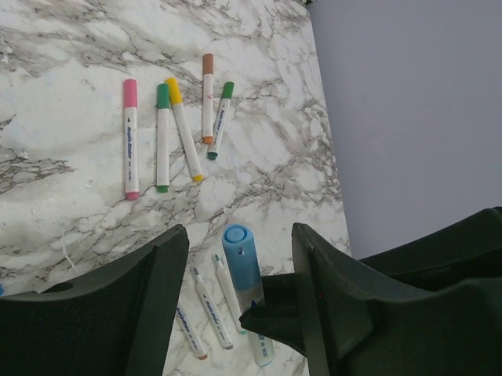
Which is the closer of the two, the blue cap seen at [238, 240] or the white pen seen at [208, 303]?
The blue cap is the nearer one.
I'm curious how wide the blue cap seen at [238, 240] is. Report lengths in millimeters.
Around 12 millimetres across.
